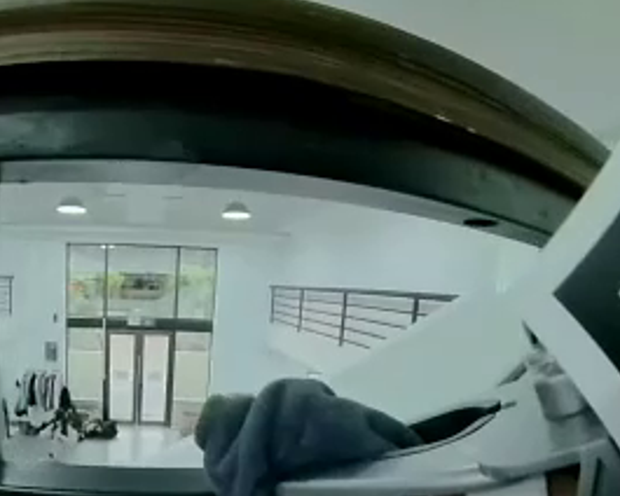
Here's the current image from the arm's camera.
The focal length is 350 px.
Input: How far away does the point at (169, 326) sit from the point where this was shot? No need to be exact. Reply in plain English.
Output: From the viewpoint of this photo, the point at (169, 326) is 745cm away.
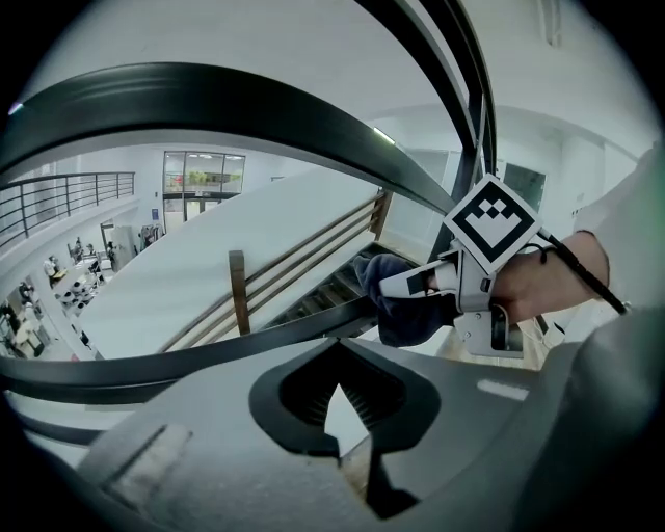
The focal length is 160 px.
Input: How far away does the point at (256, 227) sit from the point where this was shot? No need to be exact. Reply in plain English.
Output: From the viewpoint of this photo, the point at (256, 227) is 141cm away.
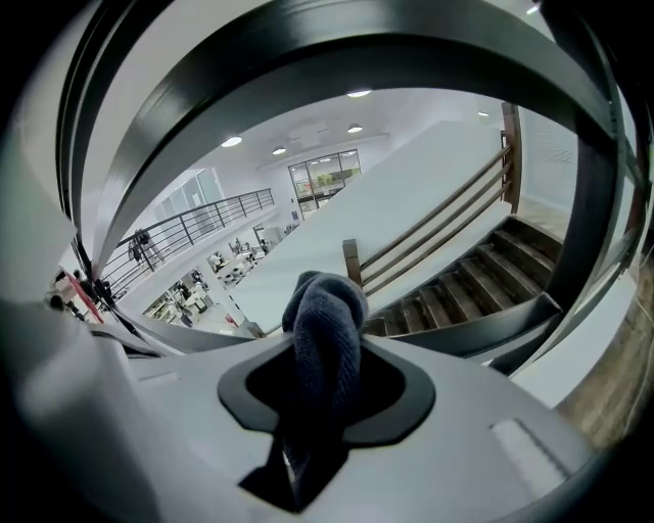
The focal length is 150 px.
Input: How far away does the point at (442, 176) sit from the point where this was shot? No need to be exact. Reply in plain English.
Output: From the viewpoint of this photo, the point at (442, 176) is 117cm away.
